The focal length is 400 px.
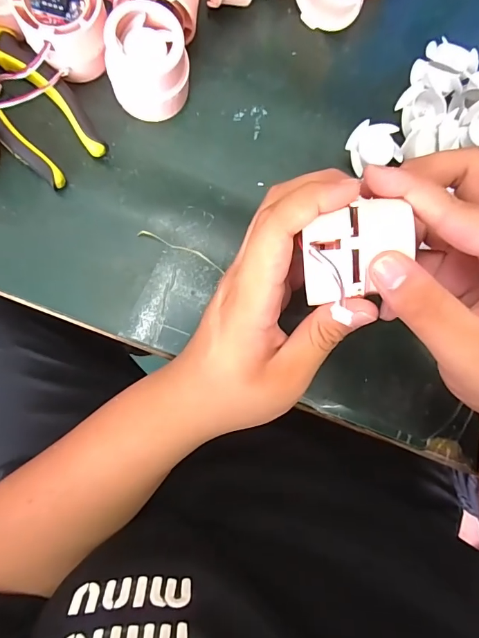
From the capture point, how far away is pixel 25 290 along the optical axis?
0.913 feet

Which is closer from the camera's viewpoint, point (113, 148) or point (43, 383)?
point (113, 148)

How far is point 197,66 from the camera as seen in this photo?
0.301 metres

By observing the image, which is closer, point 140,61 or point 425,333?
point 425,333

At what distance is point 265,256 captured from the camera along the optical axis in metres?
0.190

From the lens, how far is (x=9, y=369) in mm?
419

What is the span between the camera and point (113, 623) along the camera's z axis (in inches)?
7.99

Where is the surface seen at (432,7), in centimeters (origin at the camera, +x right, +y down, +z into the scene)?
(15.6, -25.1, 32.8)

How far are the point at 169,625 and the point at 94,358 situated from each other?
0.311 metres

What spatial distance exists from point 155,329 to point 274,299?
0.388 feet

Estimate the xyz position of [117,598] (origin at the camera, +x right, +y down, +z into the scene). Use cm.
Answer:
(-6.6, 15.1, 21.5)

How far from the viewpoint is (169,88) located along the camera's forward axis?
262 millimetres

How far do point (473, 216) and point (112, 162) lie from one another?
23.3 centimetres

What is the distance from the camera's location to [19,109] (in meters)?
0.284

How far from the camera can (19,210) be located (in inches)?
11.10

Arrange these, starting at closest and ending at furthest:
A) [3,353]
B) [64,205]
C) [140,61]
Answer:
[140,61], [64,205], [3,353]

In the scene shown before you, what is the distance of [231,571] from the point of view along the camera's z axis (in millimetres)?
241

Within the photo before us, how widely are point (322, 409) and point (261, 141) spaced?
0.206 meters

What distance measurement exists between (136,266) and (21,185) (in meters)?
0.098

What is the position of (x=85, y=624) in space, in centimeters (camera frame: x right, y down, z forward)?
(-8.0, 15.8, 20.5)

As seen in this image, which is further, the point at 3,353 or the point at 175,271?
the point at 3,353

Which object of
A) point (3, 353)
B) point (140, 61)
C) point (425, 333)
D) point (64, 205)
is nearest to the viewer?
point (425, 333)

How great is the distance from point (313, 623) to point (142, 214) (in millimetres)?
269
